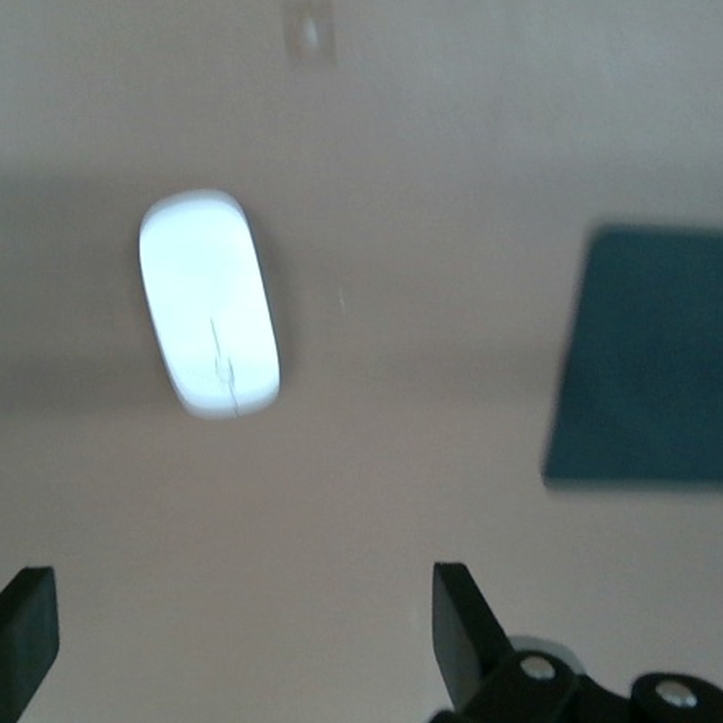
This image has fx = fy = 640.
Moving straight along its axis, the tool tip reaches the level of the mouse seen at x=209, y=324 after 7 inches.
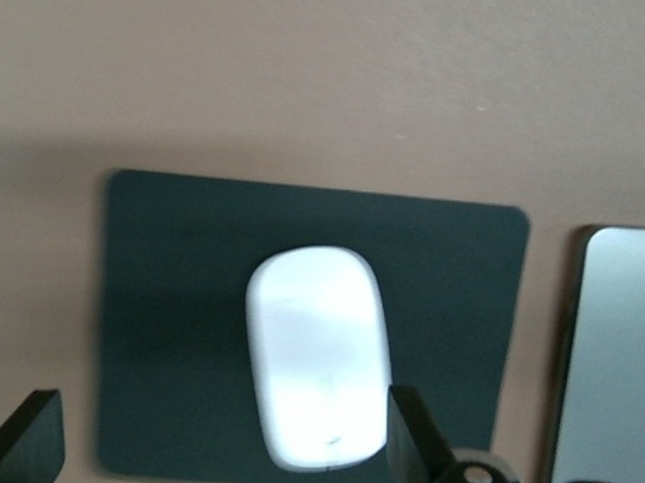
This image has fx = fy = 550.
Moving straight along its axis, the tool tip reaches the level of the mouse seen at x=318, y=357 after 4 inches.
